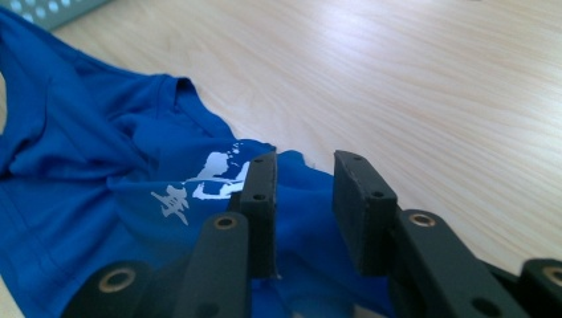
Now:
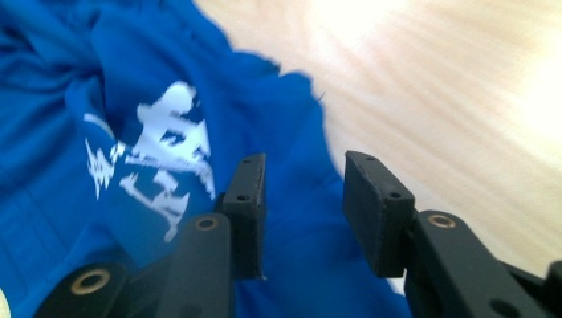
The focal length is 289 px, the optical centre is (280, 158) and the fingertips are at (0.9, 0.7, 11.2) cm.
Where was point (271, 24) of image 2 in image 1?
[263, 123]
